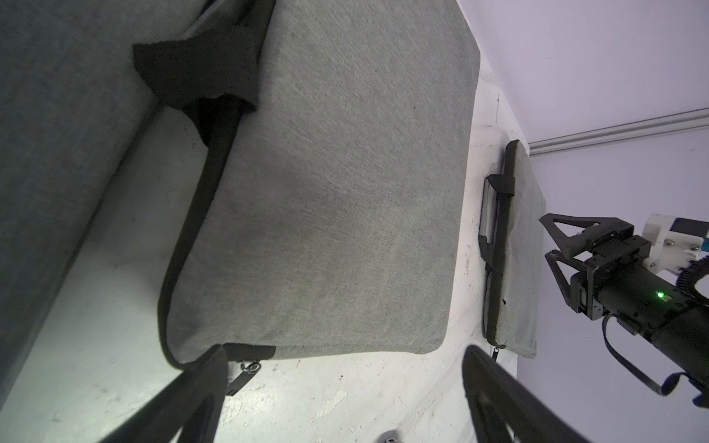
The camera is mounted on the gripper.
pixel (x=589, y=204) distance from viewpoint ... 65.5 cm
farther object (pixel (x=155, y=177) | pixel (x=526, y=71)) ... Pixel (x=526, y=71)
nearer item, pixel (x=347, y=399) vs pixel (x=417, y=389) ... Pixel (x=347, y=399)
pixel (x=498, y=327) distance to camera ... 42.8 cm
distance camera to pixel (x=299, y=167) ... 12.9 cm
